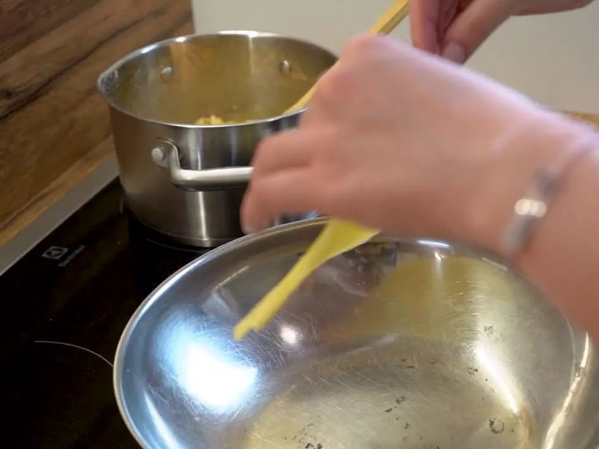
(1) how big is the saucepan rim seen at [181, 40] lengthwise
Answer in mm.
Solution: 193 mm
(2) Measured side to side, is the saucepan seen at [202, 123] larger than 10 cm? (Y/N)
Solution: Y
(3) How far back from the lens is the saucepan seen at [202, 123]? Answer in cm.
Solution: 100.1 cm
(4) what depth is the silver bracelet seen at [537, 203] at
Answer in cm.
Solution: 52.0 cm
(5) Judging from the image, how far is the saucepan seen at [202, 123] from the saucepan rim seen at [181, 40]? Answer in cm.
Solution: 8.0 cm
